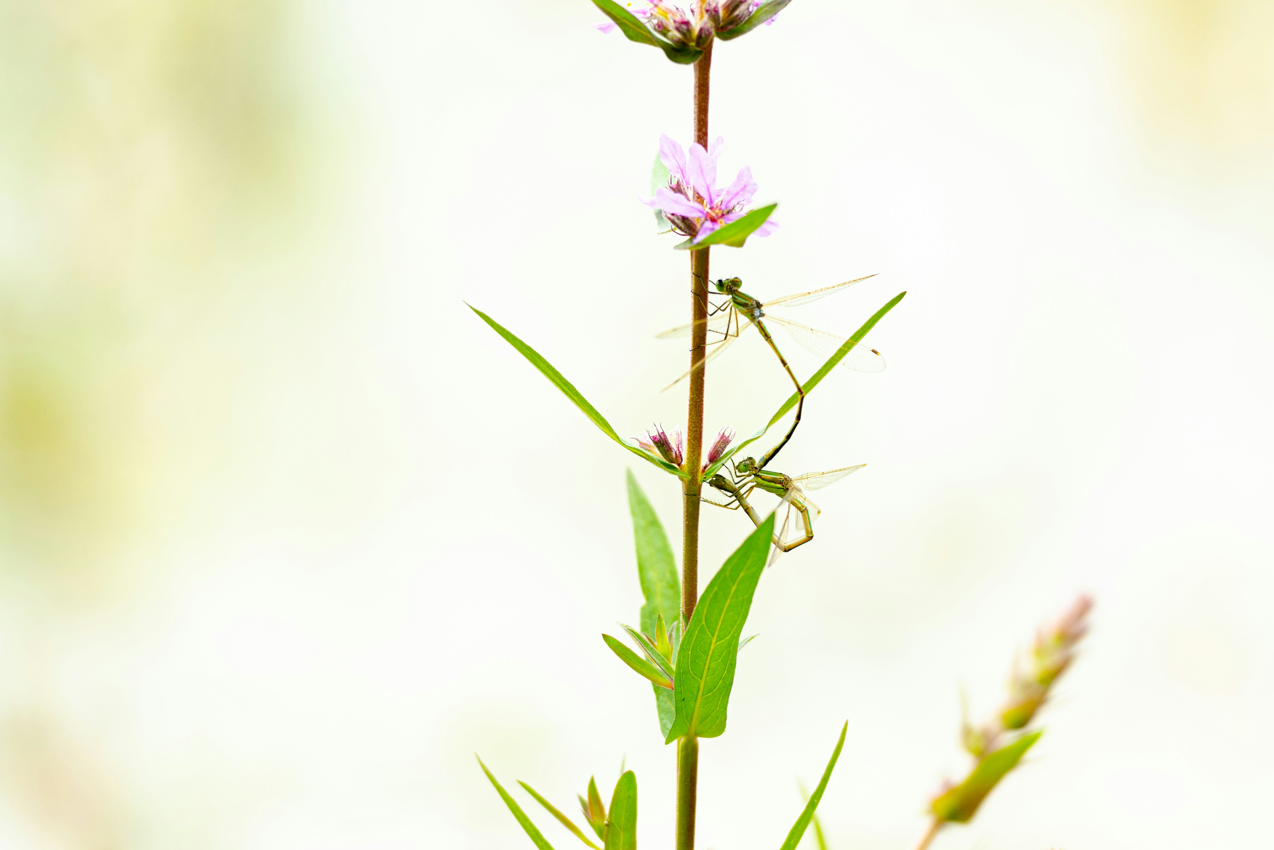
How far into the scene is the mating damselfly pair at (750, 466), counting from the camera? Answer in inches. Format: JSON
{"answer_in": 12.4}
